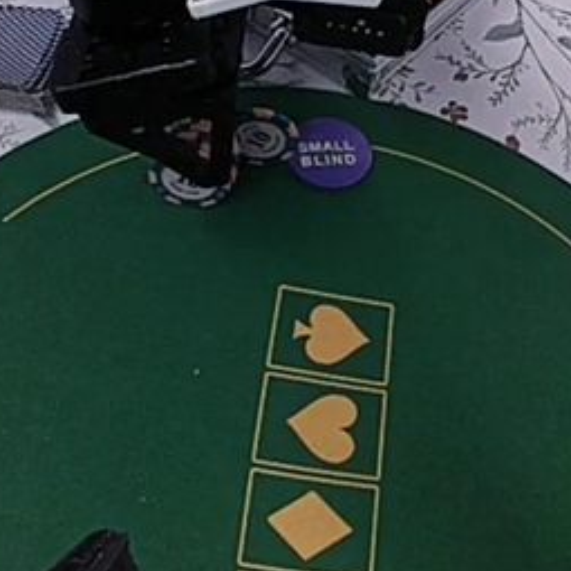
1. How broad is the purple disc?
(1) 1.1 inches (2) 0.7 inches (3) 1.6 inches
3
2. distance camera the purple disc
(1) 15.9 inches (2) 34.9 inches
1
